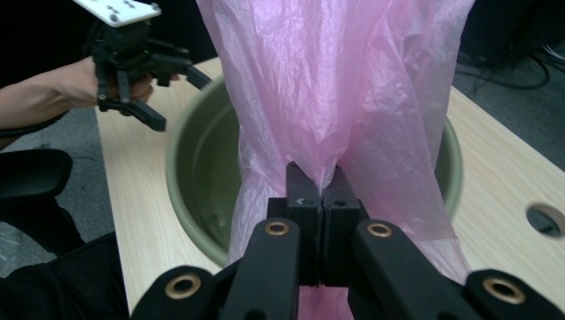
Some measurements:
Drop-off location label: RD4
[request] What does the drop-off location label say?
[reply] The drop-off location label says RD4.
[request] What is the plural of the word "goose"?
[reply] Geese
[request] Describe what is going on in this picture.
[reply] A black gripper pinches a thin pink plastic bag over a round green container on a light wooden table. At the left, a person's hand is at another black gripper. Part of a dark chair and a grey floor can be seen beyond the table.
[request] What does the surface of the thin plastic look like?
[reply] It is covered in fine wrinkles and creases.
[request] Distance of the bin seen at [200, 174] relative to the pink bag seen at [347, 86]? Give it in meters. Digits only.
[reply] 0.18
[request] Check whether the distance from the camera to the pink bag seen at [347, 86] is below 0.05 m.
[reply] no
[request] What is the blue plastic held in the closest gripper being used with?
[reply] The plastic is pink, not blue; it's over a green bin.
